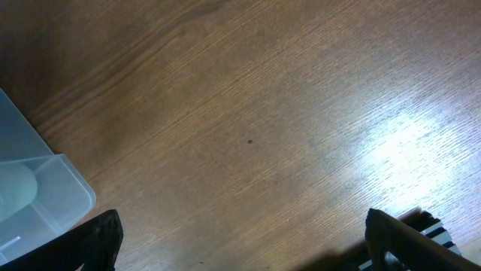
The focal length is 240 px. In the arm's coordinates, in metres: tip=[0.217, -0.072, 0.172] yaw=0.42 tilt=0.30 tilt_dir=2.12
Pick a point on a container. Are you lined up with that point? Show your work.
Container: pixel (47, 195)
Going straight down, the gripper lands at: (245, 144)
Offset right in the picture ≈ -0.240 m
Offset up in the picture ≈ -0.067 m
Picture right, in the arm's axes = (cos(yaw), sin(yaw)) = (cos(0.42), sin(0.42)) = (0.913, 0.408)
Picture up, in the arm's axes = (-sin(yaw), cos(yaw)) = (-0.408, 0.913)
Move = offset right · picture right + offset up · picture up = -0.240 · (0.913, 0.408) + (-0.067) · (-0.408, 0.913) = (-0.192, -0.159) m
Goal = tip + move = (0.217, -0.072) + (-0.192, -0.159) = (0.025, -0.231) m
Distance to move = √((-0.192)² + (-0.159)²) = 0.249 m
Lined up (within 0.02 m)? 0.249 ≥ 0.02, so no
